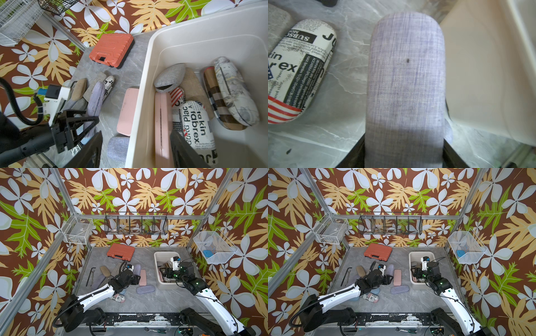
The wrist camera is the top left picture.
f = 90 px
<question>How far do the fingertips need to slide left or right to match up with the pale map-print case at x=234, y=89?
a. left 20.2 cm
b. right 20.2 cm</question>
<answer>b</answer>
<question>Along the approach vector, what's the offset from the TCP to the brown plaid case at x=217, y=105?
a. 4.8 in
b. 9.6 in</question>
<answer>a</answer>
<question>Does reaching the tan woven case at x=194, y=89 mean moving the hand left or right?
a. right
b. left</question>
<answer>a</answer>
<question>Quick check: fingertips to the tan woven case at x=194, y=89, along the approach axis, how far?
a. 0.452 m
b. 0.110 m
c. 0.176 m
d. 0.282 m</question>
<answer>c</answer>
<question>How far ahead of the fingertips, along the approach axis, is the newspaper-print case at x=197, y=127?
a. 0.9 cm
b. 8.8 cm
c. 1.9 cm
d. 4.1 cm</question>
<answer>b</answer>
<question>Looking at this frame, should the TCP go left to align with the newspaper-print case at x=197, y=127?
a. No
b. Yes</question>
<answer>a</answer>
